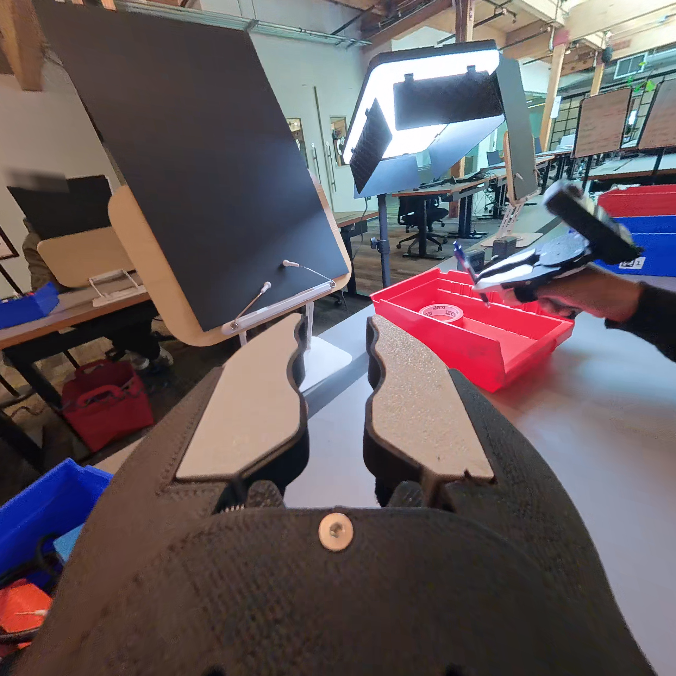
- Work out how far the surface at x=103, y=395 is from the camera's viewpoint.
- Roughly 142.4 cm.
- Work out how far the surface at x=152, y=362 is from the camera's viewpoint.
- Roughly 203.0 cm.
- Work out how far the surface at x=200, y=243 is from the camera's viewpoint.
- Roughly 41.4 cm.
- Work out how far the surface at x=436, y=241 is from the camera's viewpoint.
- Roughly 370.7 cm.
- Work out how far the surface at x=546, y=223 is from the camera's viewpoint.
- Roughly 130.8 cm.
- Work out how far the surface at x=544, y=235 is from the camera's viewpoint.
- Roughly 114.9 cm.
